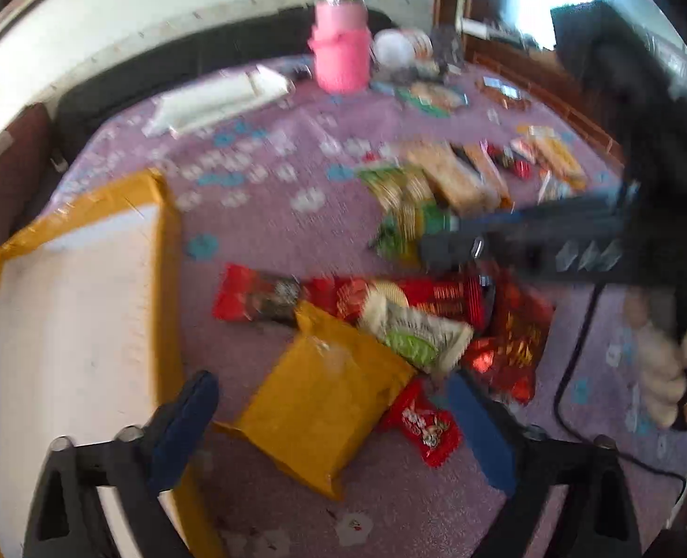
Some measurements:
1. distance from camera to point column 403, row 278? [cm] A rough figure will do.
The depth is 18 centimetres.
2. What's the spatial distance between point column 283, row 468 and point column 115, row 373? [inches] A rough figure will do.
It's about 5 inches.
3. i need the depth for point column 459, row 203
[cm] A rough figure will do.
The camera is 18 centimetres from point column 459, row 203.
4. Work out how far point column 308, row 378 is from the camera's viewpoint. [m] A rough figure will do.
Maybe 0.12 metres.
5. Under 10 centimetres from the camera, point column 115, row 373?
no
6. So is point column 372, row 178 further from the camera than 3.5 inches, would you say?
yes
